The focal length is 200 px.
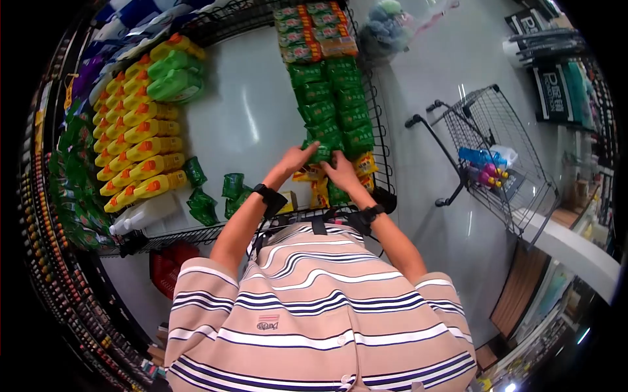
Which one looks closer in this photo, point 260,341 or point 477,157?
point 260,341

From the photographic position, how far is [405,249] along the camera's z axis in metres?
0.404

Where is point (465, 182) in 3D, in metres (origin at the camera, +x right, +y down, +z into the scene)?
(0.909, -0.116, 1.030)

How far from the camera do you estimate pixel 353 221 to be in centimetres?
50.7

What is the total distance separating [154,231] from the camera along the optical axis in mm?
698

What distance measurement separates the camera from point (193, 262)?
0.881ft

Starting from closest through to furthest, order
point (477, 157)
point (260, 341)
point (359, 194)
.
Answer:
point (260, 341)
point (359, 194)
point (477, 157)

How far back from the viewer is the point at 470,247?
1763 millimetres

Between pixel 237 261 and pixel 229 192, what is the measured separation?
39.0 cm

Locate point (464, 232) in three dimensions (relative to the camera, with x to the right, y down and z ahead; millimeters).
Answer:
(1505, 339, 1726)

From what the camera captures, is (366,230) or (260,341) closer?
(260,341)

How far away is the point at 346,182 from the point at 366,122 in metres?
0.227

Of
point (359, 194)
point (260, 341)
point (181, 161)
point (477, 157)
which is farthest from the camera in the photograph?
point (477, 157)

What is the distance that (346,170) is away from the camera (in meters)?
0.498

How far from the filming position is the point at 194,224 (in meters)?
0.735

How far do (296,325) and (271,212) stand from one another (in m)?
0.332

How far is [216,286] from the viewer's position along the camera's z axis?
0.811 ft

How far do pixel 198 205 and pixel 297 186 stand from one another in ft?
1.286

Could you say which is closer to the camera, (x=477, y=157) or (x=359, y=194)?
(x=359, y=194)

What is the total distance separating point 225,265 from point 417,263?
1.285ft

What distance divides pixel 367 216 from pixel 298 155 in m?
0.222

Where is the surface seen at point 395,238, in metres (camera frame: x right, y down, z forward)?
(0.163, 0.084, 0.419)

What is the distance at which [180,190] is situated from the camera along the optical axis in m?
0.666
